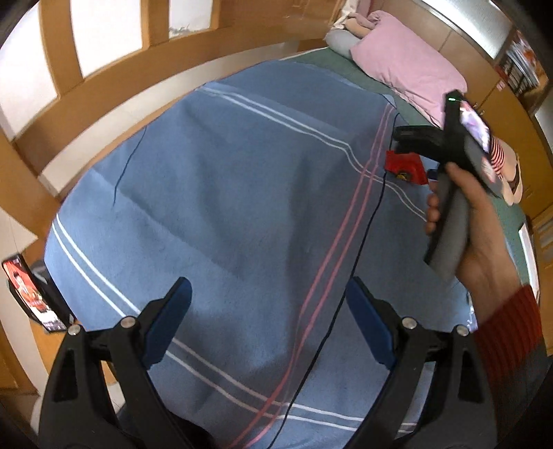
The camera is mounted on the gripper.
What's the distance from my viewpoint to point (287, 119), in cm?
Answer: I'd say 28.9 cm.
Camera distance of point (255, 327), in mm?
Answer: Estimated at 161 mm.
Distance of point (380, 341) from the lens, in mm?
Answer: 69 mm or so.
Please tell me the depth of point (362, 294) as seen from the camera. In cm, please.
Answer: It's roughly 9.3 cm from the lens.
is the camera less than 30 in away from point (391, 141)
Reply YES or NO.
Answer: YES.
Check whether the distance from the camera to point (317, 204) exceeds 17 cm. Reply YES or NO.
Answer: YES.
